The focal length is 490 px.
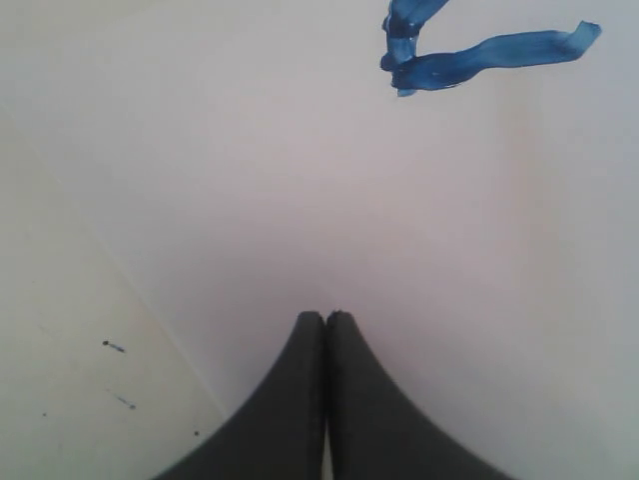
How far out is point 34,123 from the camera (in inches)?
5.98

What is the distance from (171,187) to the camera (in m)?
0.150

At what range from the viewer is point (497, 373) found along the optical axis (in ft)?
0.444

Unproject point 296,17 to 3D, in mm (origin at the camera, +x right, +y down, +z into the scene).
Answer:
(-9, -78, 194)

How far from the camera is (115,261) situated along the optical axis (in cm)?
13.6

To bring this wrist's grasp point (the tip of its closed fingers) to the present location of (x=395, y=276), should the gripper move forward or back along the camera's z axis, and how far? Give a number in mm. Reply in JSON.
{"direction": "forward", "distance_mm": 26}

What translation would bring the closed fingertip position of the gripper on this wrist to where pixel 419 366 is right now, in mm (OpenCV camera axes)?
(26, 8, 14)

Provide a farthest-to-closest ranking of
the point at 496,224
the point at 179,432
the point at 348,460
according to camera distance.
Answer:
the point at 496,224 → the point at 179,432 → the point at 348,460

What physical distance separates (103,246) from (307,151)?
0.225ft

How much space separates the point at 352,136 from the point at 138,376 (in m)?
0.099

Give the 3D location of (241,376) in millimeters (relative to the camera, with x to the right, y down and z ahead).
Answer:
(-20, 41, 127)

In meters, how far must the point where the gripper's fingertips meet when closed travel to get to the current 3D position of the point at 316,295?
0.024

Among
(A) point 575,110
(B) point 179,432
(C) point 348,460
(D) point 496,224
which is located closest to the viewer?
(C) point 348,460

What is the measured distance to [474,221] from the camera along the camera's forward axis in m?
0.160

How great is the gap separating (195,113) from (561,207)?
0.128m

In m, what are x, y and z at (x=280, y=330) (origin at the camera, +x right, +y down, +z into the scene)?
(-0.010, 0.031, 0.135)

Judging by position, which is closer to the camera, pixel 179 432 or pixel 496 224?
pixel 179 432

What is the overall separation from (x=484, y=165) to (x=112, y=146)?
0.405ft

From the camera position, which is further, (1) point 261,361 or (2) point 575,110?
(2) point 575,110

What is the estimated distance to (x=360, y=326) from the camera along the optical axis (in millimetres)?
136

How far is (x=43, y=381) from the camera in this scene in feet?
0.387

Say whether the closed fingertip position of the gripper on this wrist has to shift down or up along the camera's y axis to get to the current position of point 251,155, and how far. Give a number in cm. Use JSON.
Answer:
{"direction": "up", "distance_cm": 5.2}

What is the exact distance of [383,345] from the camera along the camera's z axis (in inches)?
5.31

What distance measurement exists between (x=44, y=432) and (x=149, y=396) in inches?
0.91

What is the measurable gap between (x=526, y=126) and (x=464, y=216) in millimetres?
52

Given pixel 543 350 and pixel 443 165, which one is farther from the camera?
pixel 443 165

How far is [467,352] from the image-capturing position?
0.137 meters
